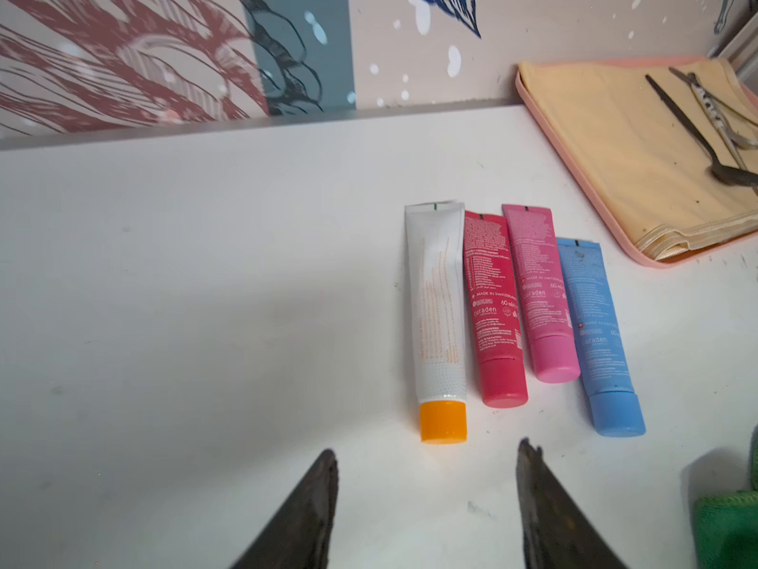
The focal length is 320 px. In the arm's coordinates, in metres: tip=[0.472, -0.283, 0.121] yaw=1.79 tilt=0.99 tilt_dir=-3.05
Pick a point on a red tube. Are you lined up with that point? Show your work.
Red tube: at (495, 316)
Where the gripper would land, going straight down: (387, 466)
Offset right in the picture ≈ 0.067 m
Offset up in the picture ≈ 0.084 m
Picture right, in the arm's axes = (cos(yaw), sin(yaw)) = (cos(1.79), sin(1.79)) = (-0.217, 0.976)
Picture up, in the arm's axes = (-sin(yaw), cos(yaw)) = (-0.976, -0.217)
Move = offset right · picture right + offset up · picture up = 0.067 · (-0.217, 0.976) + 0.084 · (-0.976, -0.217) = (-0.097, 0.047) m
New position = tip + move = (0.472, -0.283) + (-0.097, 0.047) = (0.375, -0.236) m
Length of the move = √((-0.097)² + 0.047²) = 0.108 m
Lined up (within 0.02 m)? 0.108 ≥ 0.02, so no
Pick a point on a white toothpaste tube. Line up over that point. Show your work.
White toothpaste tube: at (437, 306)
Where the gripper would land, going straight down: (387, 466)
Offset right in the picture ≈ 0.026 m
Offset up in the picture ≈ 0.088 m
Picture right, in the arm's axes = (cos(yaw), sin(yaw)) = (cos(1.79), sin(1.79)) = (-0.217, 0.976)
Picture up, in the arm's axes = (-sin(yaw), cos(yaw)) = (-0.976, -0.217)
Move = offset right · picture right + offset up · picture up = 0.026 · (-0.217, 0.976) + 0.088 · (-0.976, -0.217) = (-0.092, 0.006) m
New position = tip + move = (0.472, -0.283) + (-0.092, 0.006) = (0.380, -0.277) m
Length of the move = √((-0.092)² + 0.006²) = 0.092 m
Lined up already (within 0.02 m)? 0.092 ≥ 0.02, so no
